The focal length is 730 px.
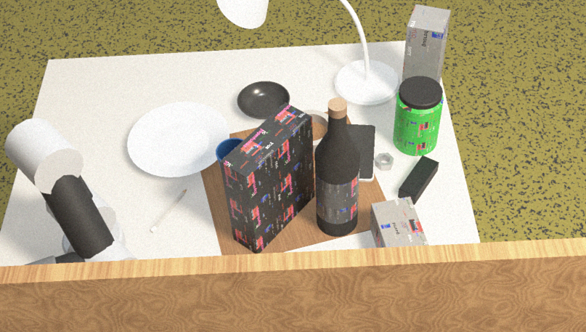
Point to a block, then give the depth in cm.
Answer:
(418, 179), 138.4 cm

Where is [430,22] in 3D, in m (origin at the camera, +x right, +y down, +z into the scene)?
(0.261, -0.273, 1.396)

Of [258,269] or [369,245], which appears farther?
[369,245]

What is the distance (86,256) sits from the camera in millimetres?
1170

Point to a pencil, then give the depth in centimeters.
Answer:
[168, 211], 138.3 centimeters

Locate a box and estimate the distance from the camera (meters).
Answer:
[425,42], 1.406 meters

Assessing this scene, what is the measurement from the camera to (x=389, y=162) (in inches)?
56.20

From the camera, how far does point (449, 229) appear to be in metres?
1.340

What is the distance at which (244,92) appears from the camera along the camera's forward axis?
156.6 cm

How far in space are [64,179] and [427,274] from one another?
63.9cm

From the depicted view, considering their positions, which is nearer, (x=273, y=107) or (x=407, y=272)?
(x=407, y=272)

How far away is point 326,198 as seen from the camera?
1260 millimetres

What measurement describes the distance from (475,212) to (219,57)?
3.508ft

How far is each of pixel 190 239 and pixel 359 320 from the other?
2.064ft

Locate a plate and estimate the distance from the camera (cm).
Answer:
(177, 139), 150.7 cm

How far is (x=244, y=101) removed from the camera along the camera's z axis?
5.120ft

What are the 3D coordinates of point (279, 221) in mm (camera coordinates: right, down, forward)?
(-25, 99, 1323)

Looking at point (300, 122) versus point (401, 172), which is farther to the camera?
point (401, 172)

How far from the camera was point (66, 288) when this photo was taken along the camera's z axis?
28.02 inches

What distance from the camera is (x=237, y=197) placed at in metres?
1.219

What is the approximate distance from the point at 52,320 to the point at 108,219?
1.667 feet
